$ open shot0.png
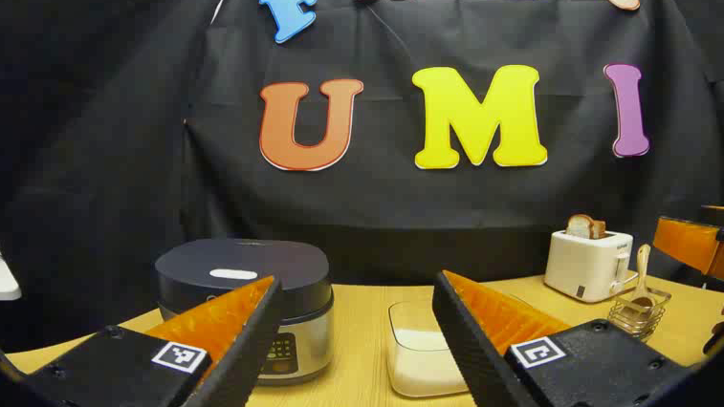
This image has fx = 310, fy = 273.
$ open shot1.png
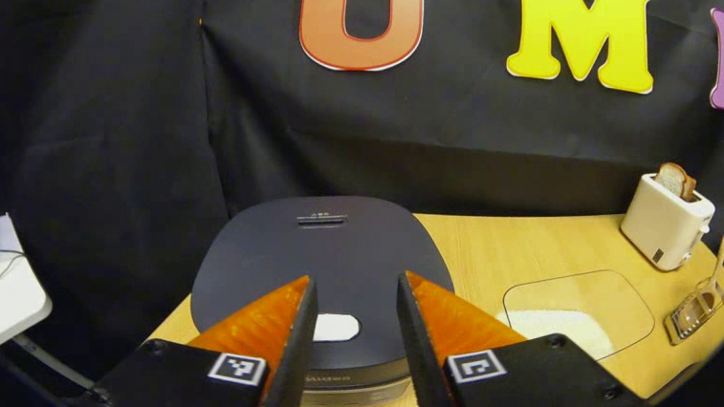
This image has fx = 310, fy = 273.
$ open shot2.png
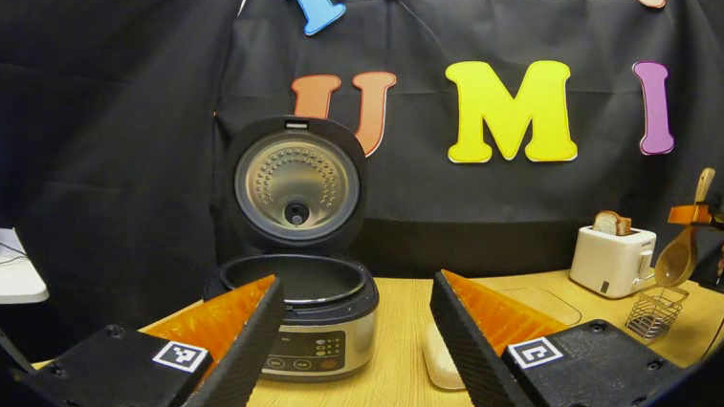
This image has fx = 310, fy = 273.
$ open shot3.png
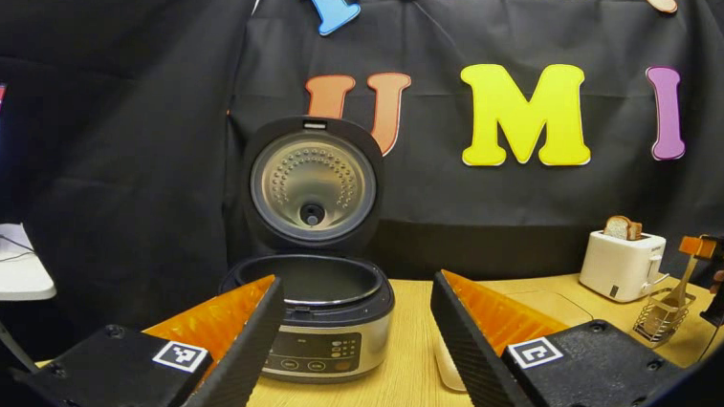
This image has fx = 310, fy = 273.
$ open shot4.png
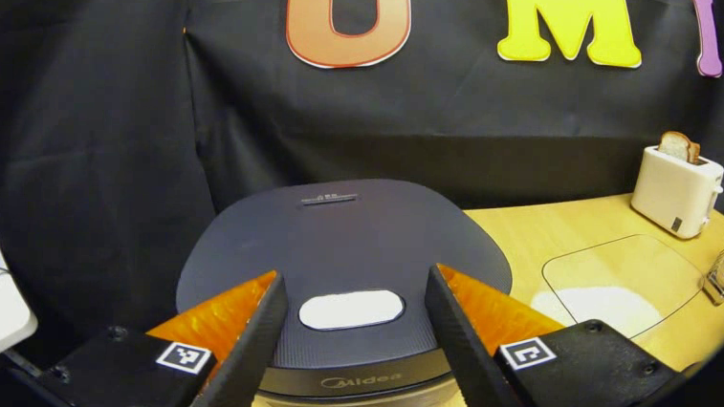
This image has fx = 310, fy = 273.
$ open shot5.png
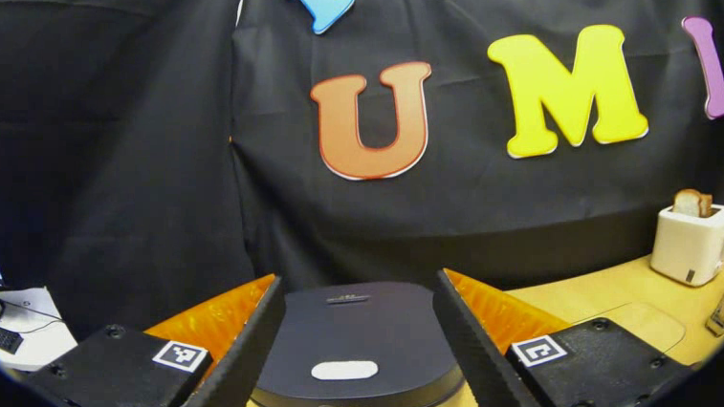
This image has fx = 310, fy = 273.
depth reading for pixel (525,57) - 19.6 inches.
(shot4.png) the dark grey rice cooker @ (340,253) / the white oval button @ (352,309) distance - 2.0 inches.
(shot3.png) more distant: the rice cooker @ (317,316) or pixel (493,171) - Pixel (493,171).
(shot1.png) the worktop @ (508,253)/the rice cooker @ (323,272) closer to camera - The rice cooker.
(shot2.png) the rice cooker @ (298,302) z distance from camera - 11.7 inches.
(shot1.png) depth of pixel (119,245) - 25.1 inches.
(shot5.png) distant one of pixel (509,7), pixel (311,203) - Pixel (311,203).
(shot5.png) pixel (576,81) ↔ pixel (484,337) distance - 24.7 inches.
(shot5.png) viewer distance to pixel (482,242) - 24.2 inches.
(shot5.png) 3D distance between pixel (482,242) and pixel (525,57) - 18.0 inches.
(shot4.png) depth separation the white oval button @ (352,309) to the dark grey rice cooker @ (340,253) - 1.7 inches.
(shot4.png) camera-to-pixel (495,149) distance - 21.6 inches.
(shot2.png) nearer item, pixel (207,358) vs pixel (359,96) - Pixel (207,358).
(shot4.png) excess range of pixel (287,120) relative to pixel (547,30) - 8.3 inches.
